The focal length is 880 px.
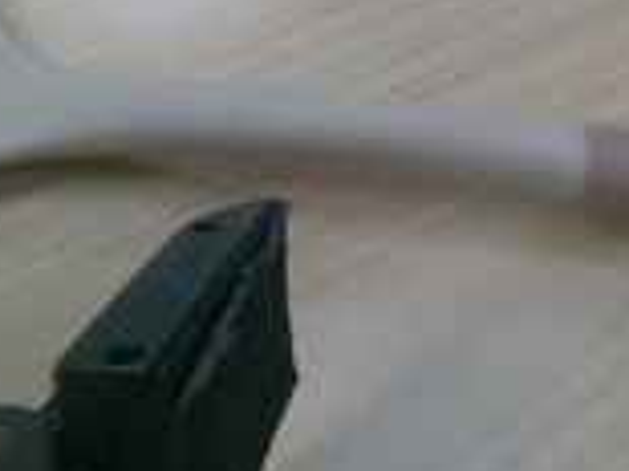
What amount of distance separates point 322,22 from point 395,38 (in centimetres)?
1.5

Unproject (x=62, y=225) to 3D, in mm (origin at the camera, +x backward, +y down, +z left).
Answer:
(-157, -2, 41)

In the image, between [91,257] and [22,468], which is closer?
[22,468]

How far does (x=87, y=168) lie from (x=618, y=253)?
0.10m

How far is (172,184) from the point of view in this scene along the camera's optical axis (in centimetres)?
16.1

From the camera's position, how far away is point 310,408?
0.14 meters

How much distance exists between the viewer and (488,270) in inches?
5.87

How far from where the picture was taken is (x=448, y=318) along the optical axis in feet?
0.47

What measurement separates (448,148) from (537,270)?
26 mm

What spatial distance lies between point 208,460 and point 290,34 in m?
0.12

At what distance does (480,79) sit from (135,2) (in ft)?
0.23

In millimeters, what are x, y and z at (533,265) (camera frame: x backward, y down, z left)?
(-149, 5, -38)

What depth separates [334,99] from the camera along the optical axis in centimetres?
15.5

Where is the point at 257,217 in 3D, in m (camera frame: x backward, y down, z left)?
(-0.092, -0.002, 0.005)

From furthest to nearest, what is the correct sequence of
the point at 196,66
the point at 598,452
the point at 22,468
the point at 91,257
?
the point at 196,66 > the point at 91,257 > the point at 598,452 > the point at 22,468

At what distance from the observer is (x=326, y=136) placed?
0.15m

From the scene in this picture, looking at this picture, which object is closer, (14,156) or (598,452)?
(598,452)

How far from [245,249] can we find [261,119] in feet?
0.23

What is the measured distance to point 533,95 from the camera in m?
0.17

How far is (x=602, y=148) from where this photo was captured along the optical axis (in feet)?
0.48

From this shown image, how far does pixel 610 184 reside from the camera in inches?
5.78

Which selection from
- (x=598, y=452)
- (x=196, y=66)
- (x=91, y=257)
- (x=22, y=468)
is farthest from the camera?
(x=196, y=66)
